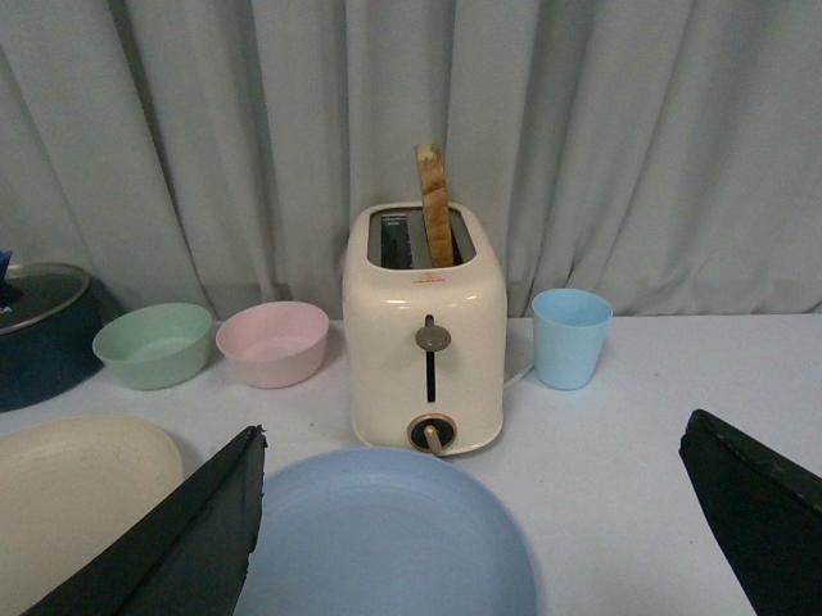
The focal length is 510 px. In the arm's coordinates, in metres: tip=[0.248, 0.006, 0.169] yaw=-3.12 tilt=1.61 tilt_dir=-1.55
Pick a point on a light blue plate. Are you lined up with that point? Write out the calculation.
Light blue plate: pixel (387, 540)
Spot straight below the gripper: below the picture
Error right in the picture ~ -0.032 m
Error up in the picture ~ 0.169 m
Picture right, in the arm's axes = (cos(yaw), sin(yaw)) = (cos(-3.12), sin(-3.12)) = (-1.000, -0.022)
Picture up, in the arm's axes = (-sin(yaw), cos(yaw)) = (0.022, -1.000)
Move = error right * picture right + error up * picture up = -0.032 * (-1.000, -0.022) + 0.169 * (0.022, -1.000) = (0.036, -0.168) m
Target = tip + move = (0.248, 0.006) + (0.036, -0.168) = (0.284, -0.162) m
Distance to move = sqrt(0.036**2 + (-0.168)**2) = 0.172 m
Lined up (within 0.02 m)? 0.172 >= 0.02, so no
